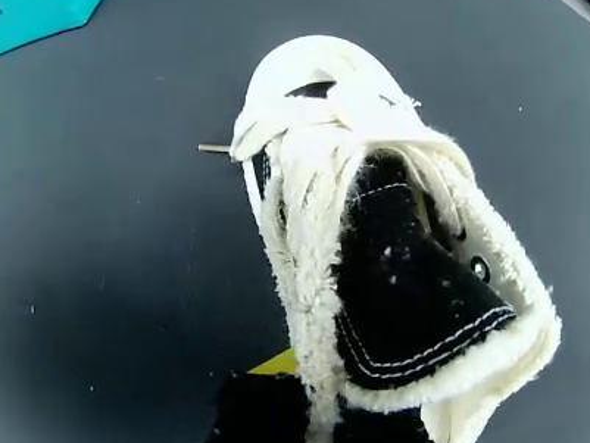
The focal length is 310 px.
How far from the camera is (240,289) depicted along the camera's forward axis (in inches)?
6.49

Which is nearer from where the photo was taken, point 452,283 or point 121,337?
point 452,283

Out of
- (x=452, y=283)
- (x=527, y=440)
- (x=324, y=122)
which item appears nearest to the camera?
(x=452, y=283)

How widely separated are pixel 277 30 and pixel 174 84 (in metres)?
0.083

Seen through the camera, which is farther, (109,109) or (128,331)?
(109,109)

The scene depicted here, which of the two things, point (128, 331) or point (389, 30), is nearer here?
point (128, 331)

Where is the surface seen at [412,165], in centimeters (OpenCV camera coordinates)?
(4.0, -2.0, 10.0)

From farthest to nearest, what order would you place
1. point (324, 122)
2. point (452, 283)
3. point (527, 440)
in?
point (527, 440) > point (324, 122) > point (452, 283)

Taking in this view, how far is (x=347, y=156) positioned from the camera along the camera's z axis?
0.306 feet

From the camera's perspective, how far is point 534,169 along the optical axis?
7.26 inches

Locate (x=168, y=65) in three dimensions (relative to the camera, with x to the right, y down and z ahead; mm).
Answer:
(-91, -110, 188)

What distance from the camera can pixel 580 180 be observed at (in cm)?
18.6

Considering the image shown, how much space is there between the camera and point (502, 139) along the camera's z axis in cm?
18.7

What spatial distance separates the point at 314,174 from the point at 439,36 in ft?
0.679

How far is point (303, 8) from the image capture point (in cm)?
20.1

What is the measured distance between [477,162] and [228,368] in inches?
8.02

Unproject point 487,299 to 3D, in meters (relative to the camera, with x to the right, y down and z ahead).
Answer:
(0.046, 0.019, 0.063)

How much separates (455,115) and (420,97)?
0.093ft

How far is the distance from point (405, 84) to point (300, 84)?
0.096 meters

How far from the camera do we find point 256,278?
0.166m

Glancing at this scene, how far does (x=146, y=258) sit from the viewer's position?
165 millimetres

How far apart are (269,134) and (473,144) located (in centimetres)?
14.6

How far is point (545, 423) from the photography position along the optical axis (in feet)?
0.491
